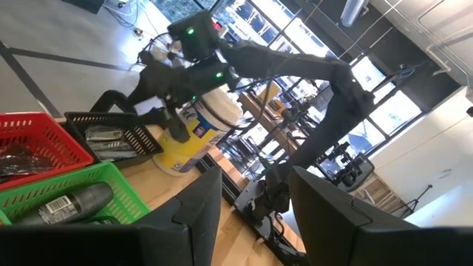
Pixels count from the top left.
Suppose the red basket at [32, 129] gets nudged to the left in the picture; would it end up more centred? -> No
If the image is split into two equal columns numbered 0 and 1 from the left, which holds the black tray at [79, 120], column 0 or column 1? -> Column 0
